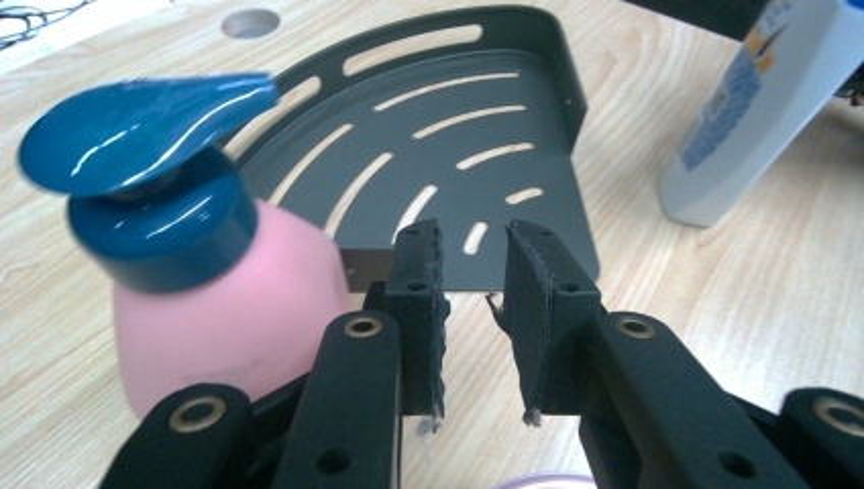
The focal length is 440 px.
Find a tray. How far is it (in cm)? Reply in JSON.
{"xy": [530, 62], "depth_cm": 35.1}
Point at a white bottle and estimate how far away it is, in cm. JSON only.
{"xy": [761, 113], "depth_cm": 19.7}
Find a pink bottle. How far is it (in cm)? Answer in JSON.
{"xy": [219, 296], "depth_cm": 11.4}
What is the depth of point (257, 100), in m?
0.095
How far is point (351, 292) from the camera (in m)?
0.234
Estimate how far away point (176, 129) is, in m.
0.091
